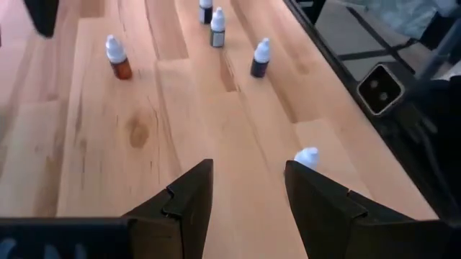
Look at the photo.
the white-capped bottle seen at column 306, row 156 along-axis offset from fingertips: 7 centimeters
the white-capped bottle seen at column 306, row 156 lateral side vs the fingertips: right
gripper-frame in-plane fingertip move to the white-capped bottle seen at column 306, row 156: 5 centimeters right / 3 centimeters down
